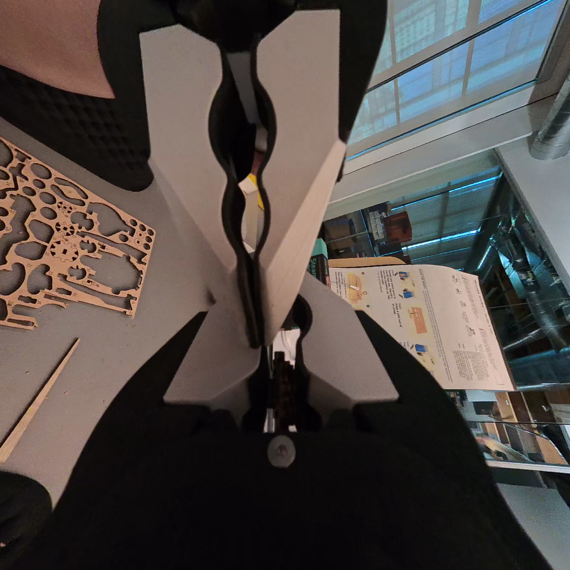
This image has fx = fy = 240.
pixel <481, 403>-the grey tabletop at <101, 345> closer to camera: the grey tabletop at <101, 345>
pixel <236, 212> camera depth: 8cm
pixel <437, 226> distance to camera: 470cm
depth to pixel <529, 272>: 341cm
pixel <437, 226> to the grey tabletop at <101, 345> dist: 561cm
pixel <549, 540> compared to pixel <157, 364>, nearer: pixel <157, 364>
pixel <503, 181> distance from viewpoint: 361cm
